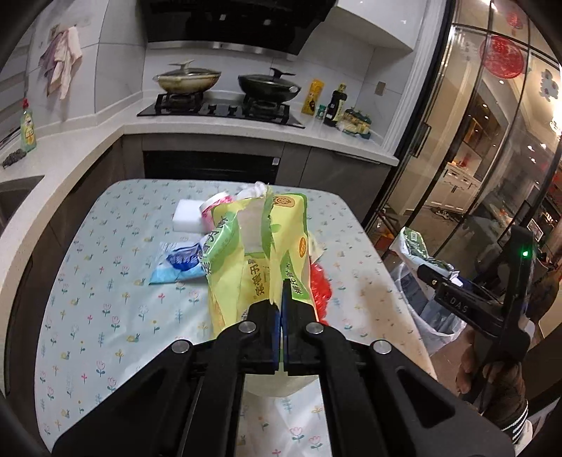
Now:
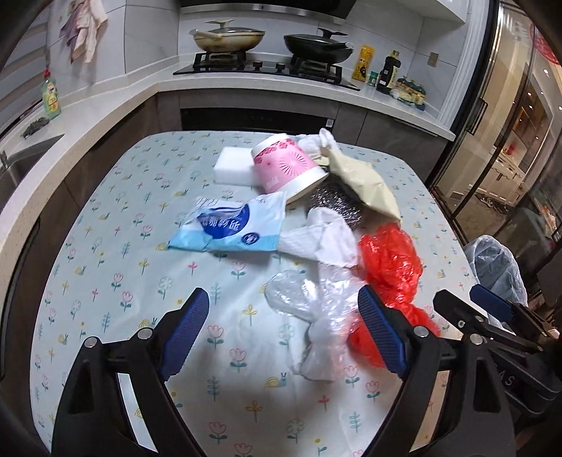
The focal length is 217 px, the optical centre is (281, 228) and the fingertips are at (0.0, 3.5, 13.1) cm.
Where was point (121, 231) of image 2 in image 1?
[105, 270]
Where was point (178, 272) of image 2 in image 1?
[151, 301]
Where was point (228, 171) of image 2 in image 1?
[183, 222]
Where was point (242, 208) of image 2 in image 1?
[197, 247]
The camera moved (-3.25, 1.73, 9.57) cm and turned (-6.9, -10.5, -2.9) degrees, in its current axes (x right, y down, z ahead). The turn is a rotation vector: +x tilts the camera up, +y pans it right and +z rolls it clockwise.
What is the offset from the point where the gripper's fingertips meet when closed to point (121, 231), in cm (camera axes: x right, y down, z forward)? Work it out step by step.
Match in image 1: (105, 270)
Lens distortion: too large to triangulate
Depth by eye ≈ 23.8 cm
Right of the camera ≈ -21.9 cm
Down from the camera ≈ 0.4 cm
From the fingertips = (right, down, depth) − fingertips = (-21.9, 0.4, 23.8) − (0.0, 3.5, 13.1) = (-21.9, -3.1, 10.7) cm
Between the fingers? no
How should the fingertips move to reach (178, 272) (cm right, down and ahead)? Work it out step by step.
Match in image 1: (151, 301)
Lens distortion: too large to triangulate
Depth by eye ≈ 21.6 cm
Right of the camera ≈ -11.4 cm
Down from the camera ≈ 4.9 cm
From the fingertips = (right, down, depth) − fingertips = (-11.4, 4.9, 21.6) − (0.0, 3.5, 13.1) = (-11.4, 1.4, 8.5) cm
Between the fingers? no
